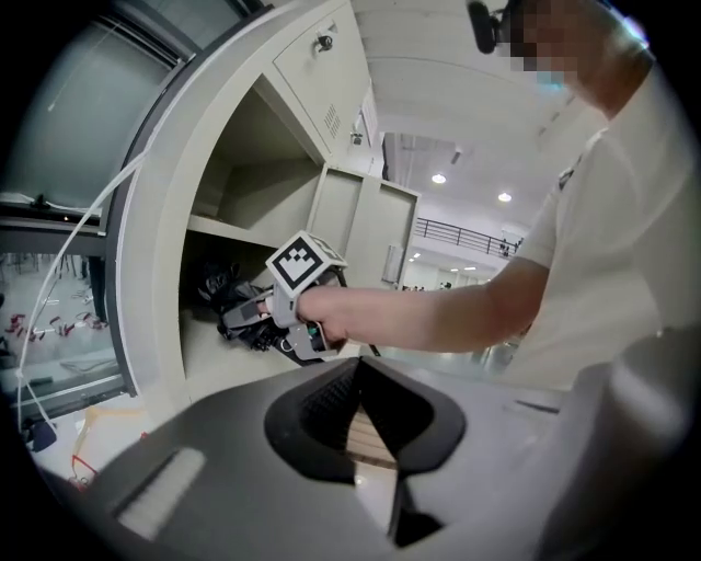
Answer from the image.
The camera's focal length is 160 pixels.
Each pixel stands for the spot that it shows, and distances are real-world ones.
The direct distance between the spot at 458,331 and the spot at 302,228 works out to 15.1 inches.
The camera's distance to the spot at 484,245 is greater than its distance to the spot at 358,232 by 198.9 inches.
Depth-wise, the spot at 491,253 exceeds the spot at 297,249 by 203.2 inches.
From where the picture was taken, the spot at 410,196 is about 15.4 inches away.
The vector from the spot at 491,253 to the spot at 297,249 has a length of 301.2 inches.
